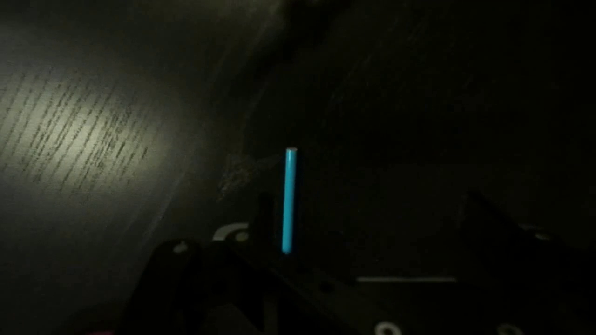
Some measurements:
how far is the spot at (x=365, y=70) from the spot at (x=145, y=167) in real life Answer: 6.4 inches
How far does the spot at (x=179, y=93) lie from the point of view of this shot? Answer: 8.8 inches
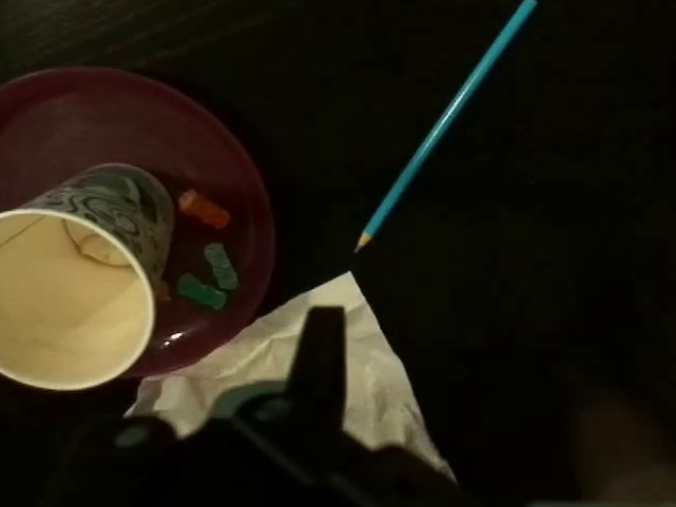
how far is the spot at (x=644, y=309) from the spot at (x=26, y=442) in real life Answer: 16.3 inches
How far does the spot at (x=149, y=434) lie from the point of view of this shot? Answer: 4.3 inches
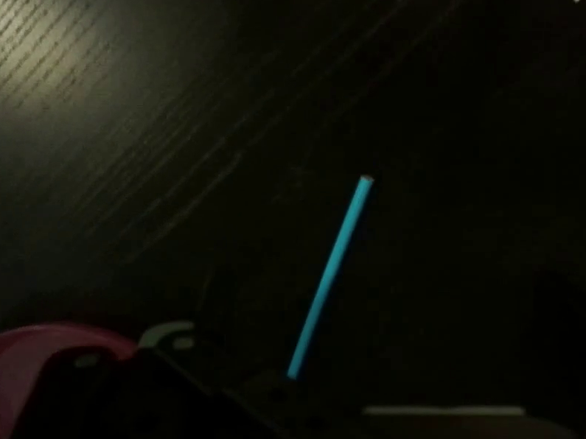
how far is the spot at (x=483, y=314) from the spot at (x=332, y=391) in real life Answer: 4.3 inches
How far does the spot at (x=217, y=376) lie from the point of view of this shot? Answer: 4.0 inches
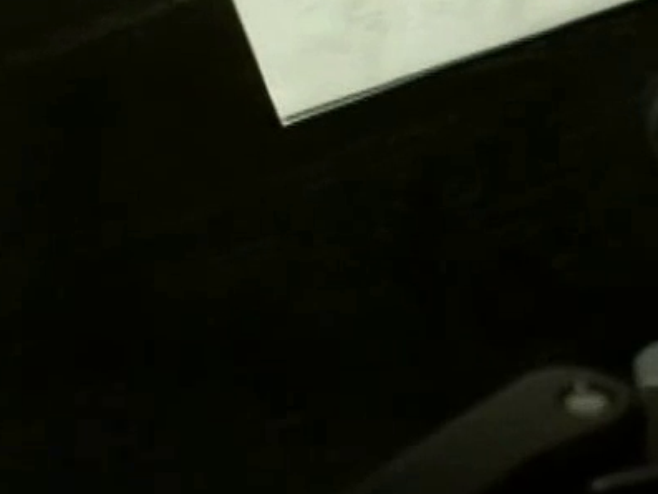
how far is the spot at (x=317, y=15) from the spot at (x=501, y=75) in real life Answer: 2.0 inches
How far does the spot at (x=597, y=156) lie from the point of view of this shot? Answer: 13.1 inches
